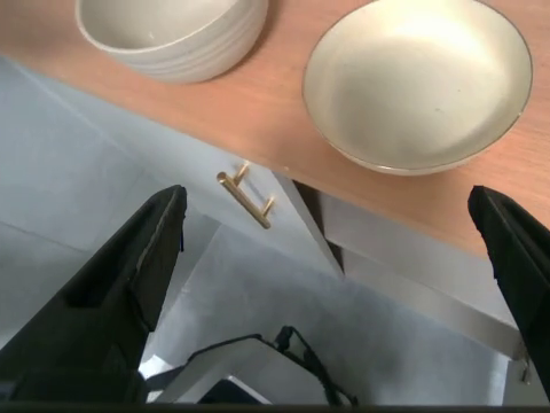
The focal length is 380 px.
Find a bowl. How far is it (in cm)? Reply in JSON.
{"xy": [419, 73], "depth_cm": 26.2}
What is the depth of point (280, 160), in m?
0.25
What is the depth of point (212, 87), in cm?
29.2
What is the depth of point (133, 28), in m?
0.29
